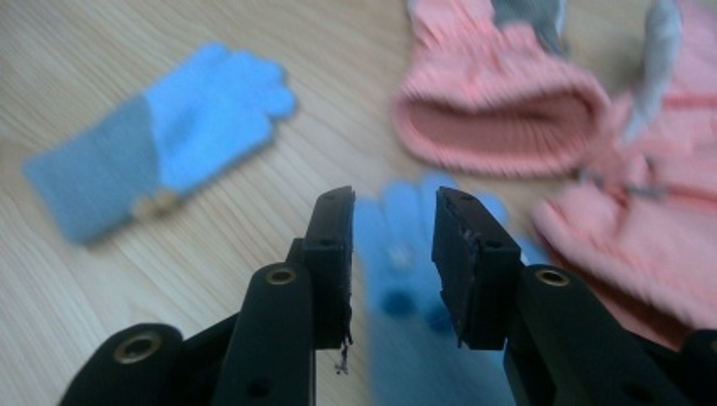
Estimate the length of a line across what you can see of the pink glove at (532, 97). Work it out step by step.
True size ≈ 8.8 cm
Edge pixels: (410, 71), (605, 113)
Size in the image = √((605 − 410)² + (113 − 71)²) = 199 px
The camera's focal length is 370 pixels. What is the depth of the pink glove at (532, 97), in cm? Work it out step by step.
Depth = focal length × true size / size in the image = 370 × 8.8 / 199 = 16.4 cm
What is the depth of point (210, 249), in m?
0.167
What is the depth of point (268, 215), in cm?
17.6
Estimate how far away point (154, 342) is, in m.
0.058
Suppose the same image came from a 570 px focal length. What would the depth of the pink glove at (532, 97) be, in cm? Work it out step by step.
Depth = focal length × true size / size in the image = 570 × 8.8 / 199 = 25.2 cm
